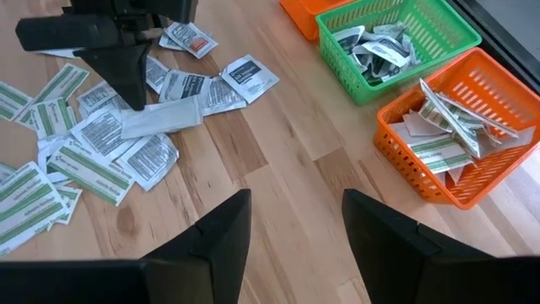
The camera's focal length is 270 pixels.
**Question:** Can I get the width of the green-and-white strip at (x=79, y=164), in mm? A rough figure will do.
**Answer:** 34 millimetres

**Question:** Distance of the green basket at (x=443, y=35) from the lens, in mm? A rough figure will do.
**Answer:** 324 millimetres

